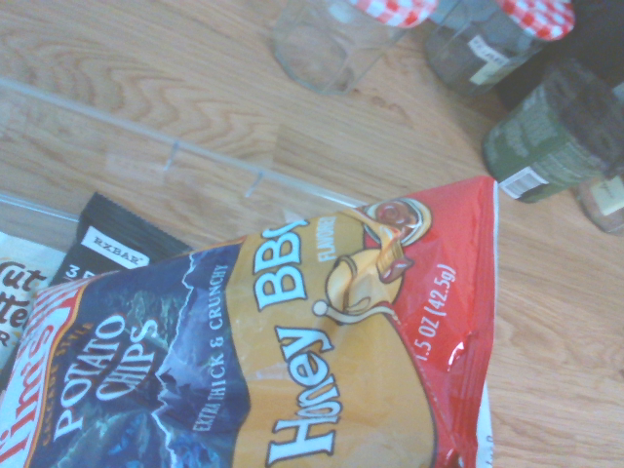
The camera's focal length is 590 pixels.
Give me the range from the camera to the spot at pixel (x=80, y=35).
about 14 inches
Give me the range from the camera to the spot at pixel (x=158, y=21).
about 15 inches
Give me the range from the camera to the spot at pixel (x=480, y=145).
about 19 inches
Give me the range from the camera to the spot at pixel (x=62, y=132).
about 13 inches
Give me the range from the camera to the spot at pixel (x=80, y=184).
about 12 inches
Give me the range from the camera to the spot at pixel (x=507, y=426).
about 15 inches
